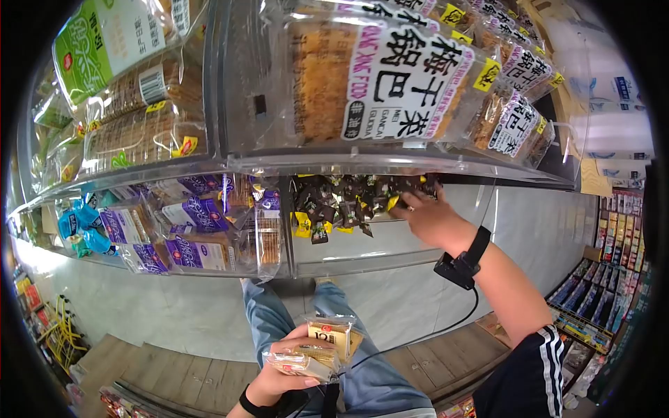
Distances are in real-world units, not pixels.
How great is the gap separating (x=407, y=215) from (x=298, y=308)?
857 mm

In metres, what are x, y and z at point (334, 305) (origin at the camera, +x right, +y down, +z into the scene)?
(-0.004, 0.343, 0.753)

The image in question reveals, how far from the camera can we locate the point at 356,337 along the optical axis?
222 mm

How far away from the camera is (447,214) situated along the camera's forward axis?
29.8cm

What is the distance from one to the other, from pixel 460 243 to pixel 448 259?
3.4cm

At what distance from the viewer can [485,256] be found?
0.223 m

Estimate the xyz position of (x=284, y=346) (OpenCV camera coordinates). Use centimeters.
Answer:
(-5.7, 14.5, 19.6)

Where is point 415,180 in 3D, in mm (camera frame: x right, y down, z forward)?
(149, -62, 382)

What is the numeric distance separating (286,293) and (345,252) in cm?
36.9

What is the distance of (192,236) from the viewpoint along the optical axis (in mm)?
214

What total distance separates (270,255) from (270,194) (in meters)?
0.067

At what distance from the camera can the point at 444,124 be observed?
3.66 inches

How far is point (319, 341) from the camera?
202 mm

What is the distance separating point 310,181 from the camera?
33.8 centimetres

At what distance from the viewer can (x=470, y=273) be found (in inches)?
9.32

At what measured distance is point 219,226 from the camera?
22.8 centimetres
